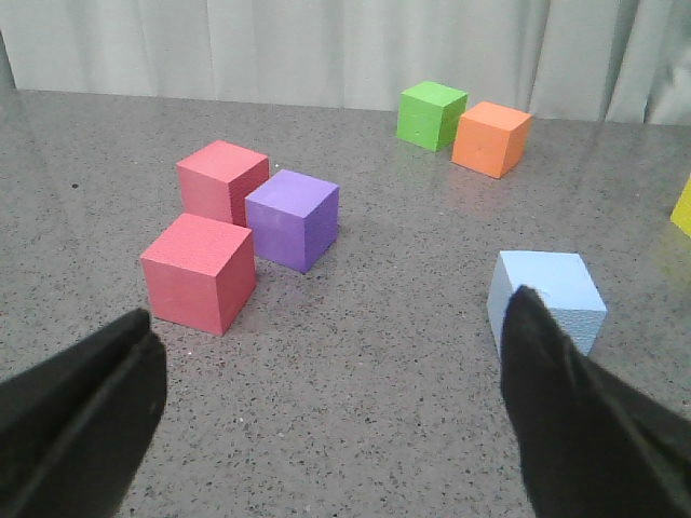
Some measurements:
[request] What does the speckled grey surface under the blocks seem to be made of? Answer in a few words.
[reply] Granite or similar speckled stone
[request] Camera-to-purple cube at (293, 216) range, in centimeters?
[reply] Around 43.1cm.
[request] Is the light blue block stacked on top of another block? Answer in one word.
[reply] No
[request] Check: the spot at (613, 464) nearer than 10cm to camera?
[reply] yes
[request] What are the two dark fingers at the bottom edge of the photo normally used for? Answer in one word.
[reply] Gripping
